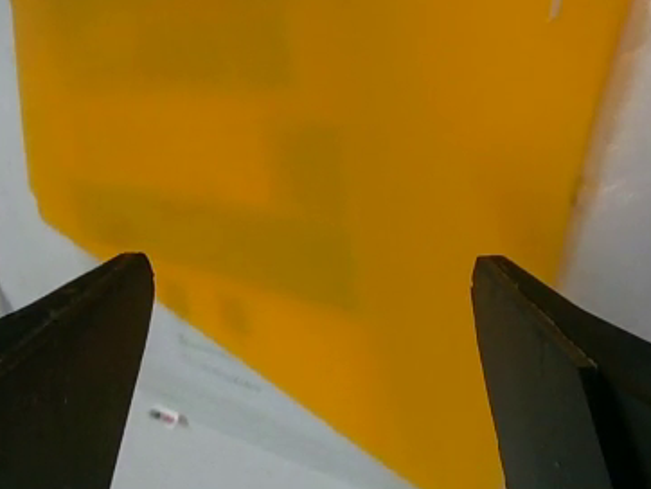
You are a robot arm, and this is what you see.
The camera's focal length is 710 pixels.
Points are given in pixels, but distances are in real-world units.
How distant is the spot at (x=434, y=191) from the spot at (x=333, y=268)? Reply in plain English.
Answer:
A straight line from the spot at (x=333, y=268) to the spot at (x=434, y=191) would be 6.3 centimetres long.
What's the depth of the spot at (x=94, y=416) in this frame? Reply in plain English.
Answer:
The distance between the lens and the spot at (x=94, y=416) is 11.9 centimetres.
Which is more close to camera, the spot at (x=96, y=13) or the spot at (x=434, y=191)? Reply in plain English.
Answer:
Of the spot at (x=96, y=13) and the spot at (x=434, y=191), the lower depth value goes to the spot at (x=434, y=191).
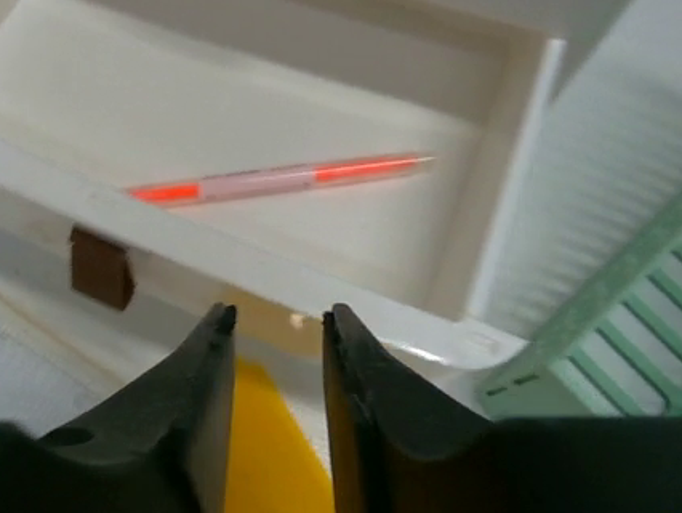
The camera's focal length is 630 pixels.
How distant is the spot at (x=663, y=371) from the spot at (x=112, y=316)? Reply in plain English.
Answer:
A straight line from the spot at (x=112, y=316) to the spot at (x=663, y=371) would be 29.0 centimetres long.
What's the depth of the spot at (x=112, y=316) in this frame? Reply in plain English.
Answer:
The distance between the lens and the spot at (x=112, y=316) is 31.8 centimetres.
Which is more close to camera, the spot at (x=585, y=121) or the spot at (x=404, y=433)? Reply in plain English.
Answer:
Of the spot at (x=585, y=121) and the spot at (x=404, y=433), the lower depth value goes to the spot at (x=404, y=433).
